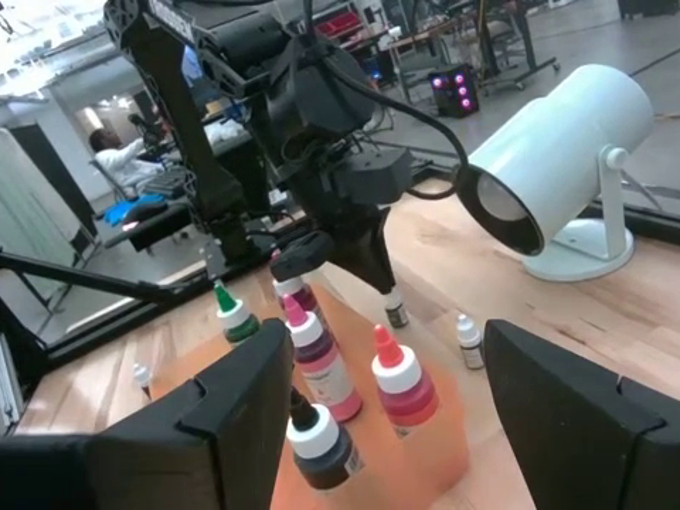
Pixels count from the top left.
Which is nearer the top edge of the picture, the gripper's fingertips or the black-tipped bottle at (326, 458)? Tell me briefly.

The gripper's fingertips are nearer the top of the picture than the black-tipped bottle at (326, 458).

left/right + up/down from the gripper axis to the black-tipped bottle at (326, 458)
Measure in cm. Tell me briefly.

It's 2.1 centimeters to the left and 13.6 centimeters down.

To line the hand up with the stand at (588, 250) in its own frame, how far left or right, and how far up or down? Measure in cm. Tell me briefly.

Shift 22.3 centimeters to the right and 9.2 centimeters down.

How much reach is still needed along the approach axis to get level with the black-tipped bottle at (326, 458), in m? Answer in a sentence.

The along-axis distance from the fingertips to the black-tipped bottle at (326, 458) works out to 0.102 meters.

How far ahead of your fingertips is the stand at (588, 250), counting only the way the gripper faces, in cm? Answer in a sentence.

Along the tool axis, the stand at (588, 250) sits beyond the tool tip by 32.0 centimeters.

